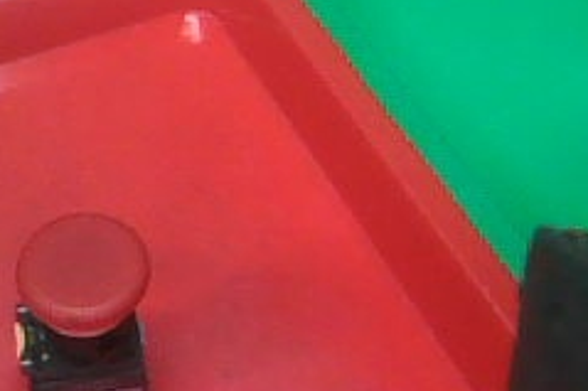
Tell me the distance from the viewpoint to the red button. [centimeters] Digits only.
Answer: 34.7
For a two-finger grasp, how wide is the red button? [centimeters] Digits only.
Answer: 3.7
